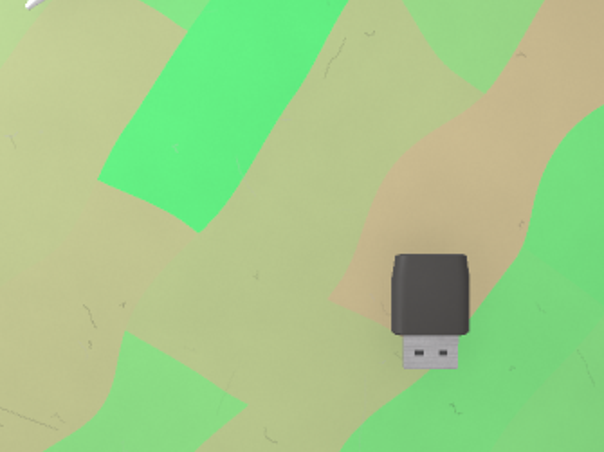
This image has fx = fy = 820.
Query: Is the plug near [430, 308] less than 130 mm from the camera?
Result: No.
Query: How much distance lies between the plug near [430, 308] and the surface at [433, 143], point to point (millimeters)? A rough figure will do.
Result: 43 mm.
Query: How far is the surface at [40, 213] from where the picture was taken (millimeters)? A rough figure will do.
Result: 217 mm.
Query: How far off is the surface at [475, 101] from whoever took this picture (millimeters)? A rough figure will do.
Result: 213 mm.
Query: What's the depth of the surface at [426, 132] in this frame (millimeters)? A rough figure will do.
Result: 214 mm.
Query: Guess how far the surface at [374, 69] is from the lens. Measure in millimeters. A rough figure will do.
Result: 213 mm.
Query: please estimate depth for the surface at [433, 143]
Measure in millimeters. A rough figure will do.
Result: 214 mm.
